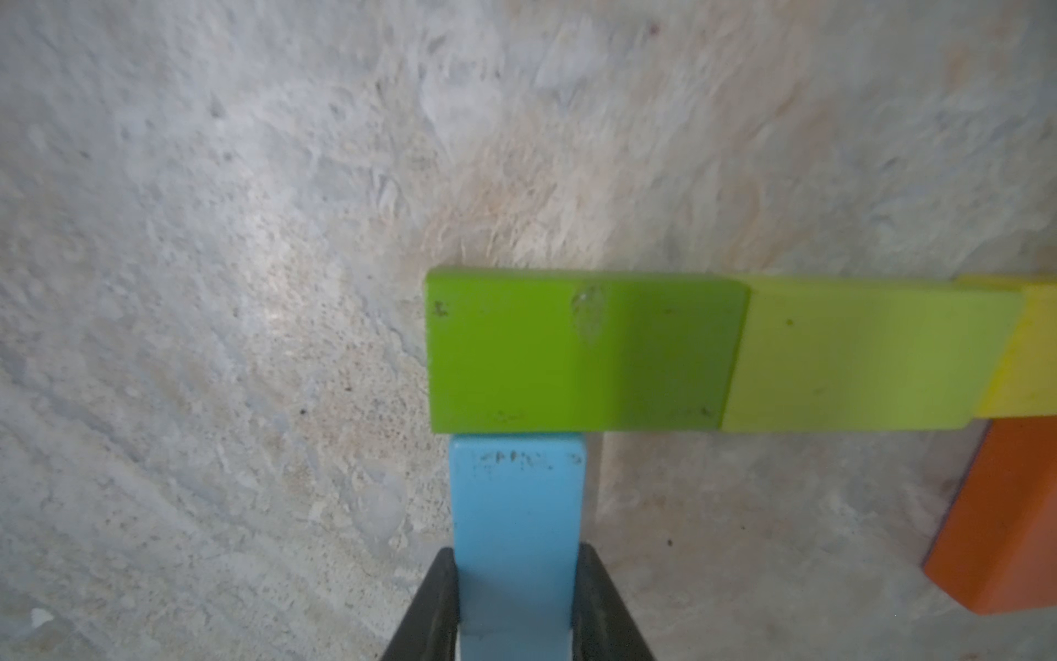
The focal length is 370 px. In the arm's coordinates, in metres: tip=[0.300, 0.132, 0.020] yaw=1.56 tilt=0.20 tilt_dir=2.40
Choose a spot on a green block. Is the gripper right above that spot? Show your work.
Green block: at (583, 352)
Going straight down, the gripper lands at: (514, 562)
Error right in the image ≈ 0.011 m
Error up in the image ≈ 0.055 m
Image right, in the arm's axes = (cos(yaw), sin(yaw)) = (cos(1.56), sin(1.56)) = (0.011, 1.000)
Image up, in the arm's axes = (-sin(yaw), cos(yaw)) = (-1.000, 0.011)
Move = error right × image right + error up × image up = 0.011 × (0.011, 1.000) + 0.055 × (-1.000, 0.011) = (-0.055, 0.012) m
Target = tip + move = (0.300, 0.132) + (-0.055, 0.012) = (0.245, 0.144) m
Length of the move = √((-0.055)² + 0.012²) = 0.056 m
Lined up (within 0.02 m)? 0.056 ≥ 0.02, so no
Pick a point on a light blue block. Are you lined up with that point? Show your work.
Light blue block: at (518, 497)
Going straight down, the gripper lands at: (514, 562)
Error right in the image ≈ -0.001 m
Error up in the image ≈ 0.026 m
Image right, in the arm's axes = (cos(yaw), sin(yaw)) = (cos(1.56), sin(1.56)) = (0.011, 1.000)
Image up, in the arm's axes = (-sin(yaw), cos(yaw)) = (-1.000, 0.011)
Move = error right × image right + error up × image up = -0.001 × (0.011, 1.000) + 0.026 × (-1.000, 0.011) = (-0.026, -0.001) m
Target = tip + move = (0.300, 0.132) + (-0.026, -0.001) = (0.274, 0.131) m
Length of the move = √((-0.026)² + (-0.001)²) = 0.026 m
Lined up (within 0.02 m)? 0.026 ≥ 0.02, so no
